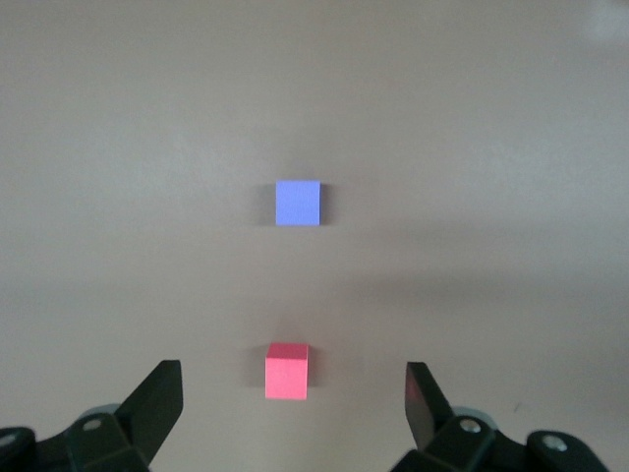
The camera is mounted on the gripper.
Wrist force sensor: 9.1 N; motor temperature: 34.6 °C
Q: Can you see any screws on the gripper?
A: Yes, there are screw heads visible on the gripper.
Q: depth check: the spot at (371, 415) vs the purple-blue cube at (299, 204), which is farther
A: The spot at (371, 415)
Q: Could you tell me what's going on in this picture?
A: Two small blocks, one blue and one pinkish-red, sit on a plain greyish surface. Parts of a dark gripper reach in from the lower left and lower right corners. Soft shadows fall on either side of each block.
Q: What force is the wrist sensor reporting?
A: The wrist force sensor reports 9.1 N.
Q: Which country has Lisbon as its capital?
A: Lisbon is the capital of Portugal.
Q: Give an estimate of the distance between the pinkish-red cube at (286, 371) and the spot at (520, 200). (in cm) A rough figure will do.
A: About 44 cm
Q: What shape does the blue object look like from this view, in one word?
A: Square
